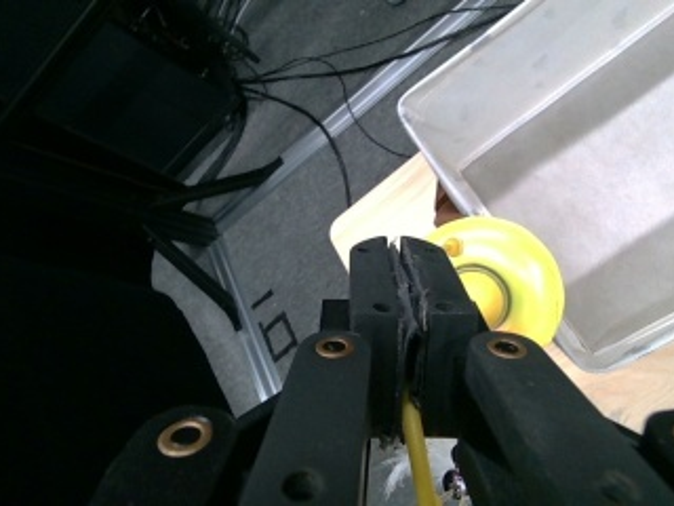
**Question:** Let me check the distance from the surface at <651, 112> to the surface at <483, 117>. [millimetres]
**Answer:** about 172 mm

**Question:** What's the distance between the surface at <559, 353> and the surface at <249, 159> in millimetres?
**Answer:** about 1398 mm

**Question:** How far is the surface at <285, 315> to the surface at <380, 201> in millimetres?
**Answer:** about 918 mm

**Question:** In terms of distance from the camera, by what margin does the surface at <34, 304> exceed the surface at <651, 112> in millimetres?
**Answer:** about 696 mm

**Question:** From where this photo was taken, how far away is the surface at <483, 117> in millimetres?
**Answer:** about 495 mm

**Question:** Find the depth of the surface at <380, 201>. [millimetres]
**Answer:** about 630 mm

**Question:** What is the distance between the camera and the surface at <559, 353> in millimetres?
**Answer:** about 480 mm

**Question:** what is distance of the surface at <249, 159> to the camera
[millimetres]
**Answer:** about 1681 mm

